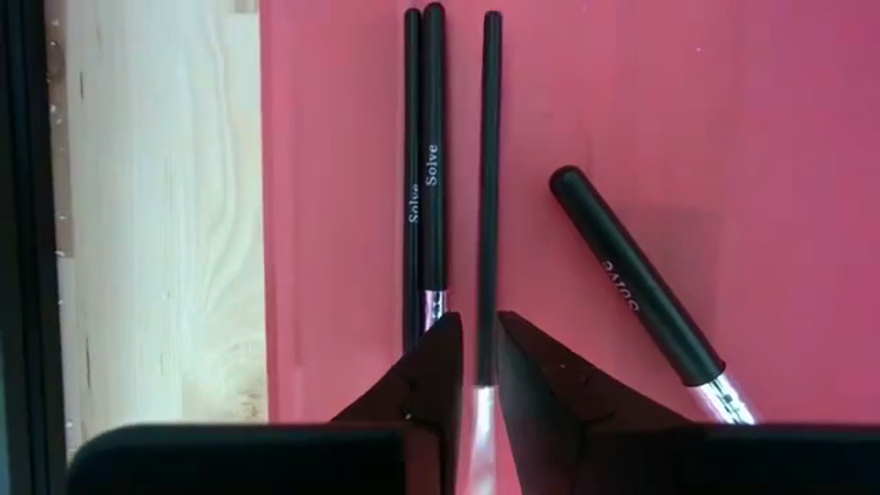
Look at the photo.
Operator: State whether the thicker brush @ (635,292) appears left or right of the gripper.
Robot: right
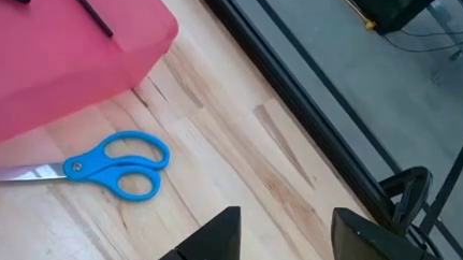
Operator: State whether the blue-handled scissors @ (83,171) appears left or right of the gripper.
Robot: left
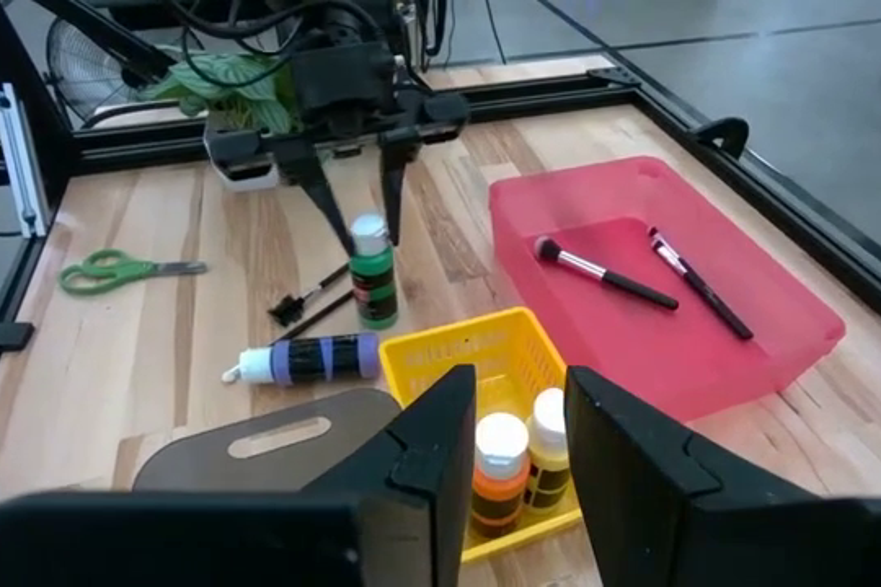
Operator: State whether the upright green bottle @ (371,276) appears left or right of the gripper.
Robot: left
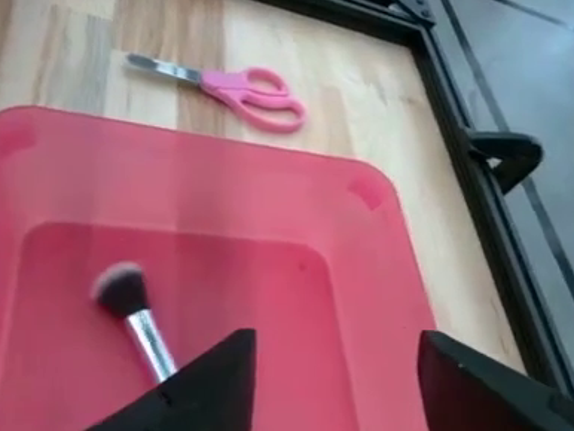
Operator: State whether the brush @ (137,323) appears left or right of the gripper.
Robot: left
